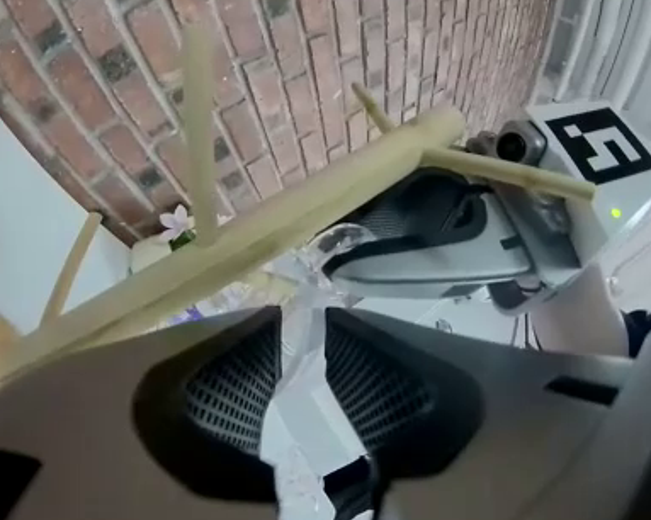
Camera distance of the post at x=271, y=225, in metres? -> roughly 0.096 metres
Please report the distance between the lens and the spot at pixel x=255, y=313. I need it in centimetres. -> roughly 10.2 centimetres
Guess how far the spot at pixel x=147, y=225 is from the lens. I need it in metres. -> roughly 0.405 metres
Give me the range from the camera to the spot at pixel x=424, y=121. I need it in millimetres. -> roughly 96 millimetres
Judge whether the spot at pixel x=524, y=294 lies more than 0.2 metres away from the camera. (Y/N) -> N
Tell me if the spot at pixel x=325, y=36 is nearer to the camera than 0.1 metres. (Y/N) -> N
